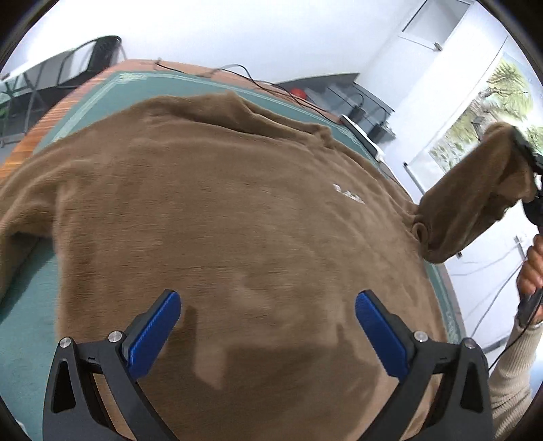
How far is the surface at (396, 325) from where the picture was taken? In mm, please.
Approximately 71 mm.

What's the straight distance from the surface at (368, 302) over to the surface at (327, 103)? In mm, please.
Approximately 2059 mm.

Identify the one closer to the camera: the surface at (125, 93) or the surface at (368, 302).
The surface at (368, 302).

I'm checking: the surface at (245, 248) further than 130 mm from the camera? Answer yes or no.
Yes.

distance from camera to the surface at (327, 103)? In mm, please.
Approximately 1648 mm.

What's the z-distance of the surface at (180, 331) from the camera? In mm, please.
Approximately 115 mm.

